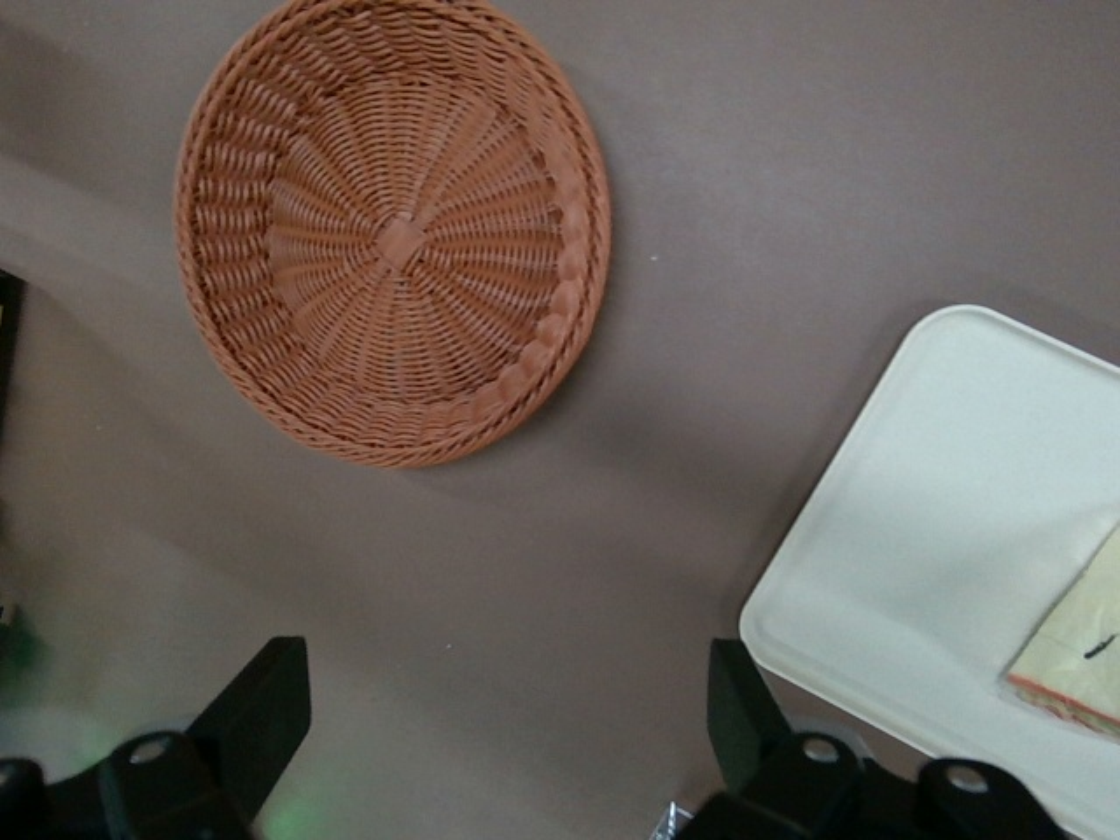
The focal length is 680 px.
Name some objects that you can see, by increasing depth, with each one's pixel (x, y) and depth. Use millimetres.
- white plastic tray: [979, 476], 410 mm
- round wicker basket: [392, 219], 457 mm

